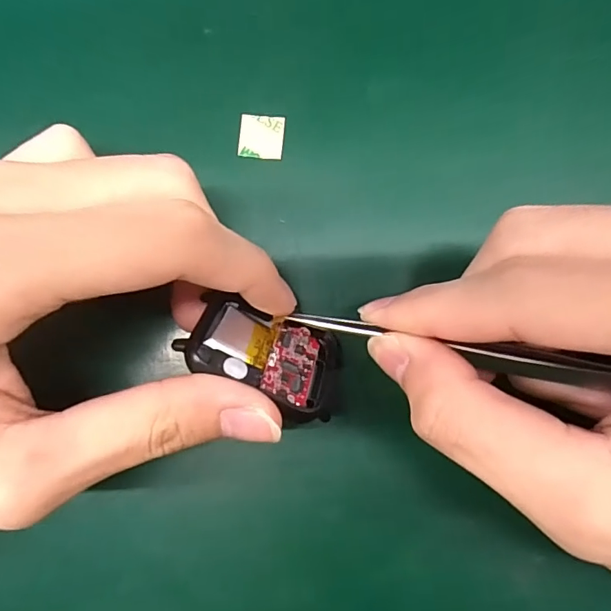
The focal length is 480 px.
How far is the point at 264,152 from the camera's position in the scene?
16.9cm

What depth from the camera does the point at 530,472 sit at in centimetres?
10.8

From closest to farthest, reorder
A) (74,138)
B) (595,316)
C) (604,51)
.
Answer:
(595,316) < (74,138) < (604,51)

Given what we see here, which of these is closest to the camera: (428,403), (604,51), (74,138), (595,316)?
(595,316)

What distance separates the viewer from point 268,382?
0.456 feet

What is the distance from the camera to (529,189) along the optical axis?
8.76 inches

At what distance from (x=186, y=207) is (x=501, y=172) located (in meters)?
0.173

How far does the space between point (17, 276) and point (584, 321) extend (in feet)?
0.386

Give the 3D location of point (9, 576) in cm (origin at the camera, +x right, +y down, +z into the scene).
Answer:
(-10.0, 9.1, 16.2)

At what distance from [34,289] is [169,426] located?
46 mm

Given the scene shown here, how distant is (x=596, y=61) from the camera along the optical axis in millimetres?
194

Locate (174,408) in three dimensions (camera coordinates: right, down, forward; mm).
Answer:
(-33, 26, 121)

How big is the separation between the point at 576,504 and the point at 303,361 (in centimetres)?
7.9

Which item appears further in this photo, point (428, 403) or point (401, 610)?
point (401, 610)

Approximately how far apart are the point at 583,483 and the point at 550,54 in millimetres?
184

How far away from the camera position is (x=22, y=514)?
11.1 centimetres

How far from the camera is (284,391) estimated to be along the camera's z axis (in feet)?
0.457

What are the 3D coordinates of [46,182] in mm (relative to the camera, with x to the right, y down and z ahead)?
(-63, -30, 116)

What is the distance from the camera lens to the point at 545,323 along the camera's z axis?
10.6 cm

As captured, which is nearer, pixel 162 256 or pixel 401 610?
pixel 162 256

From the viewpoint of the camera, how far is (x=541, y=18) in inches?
8.03

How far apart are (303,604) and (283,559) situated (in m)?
0.016
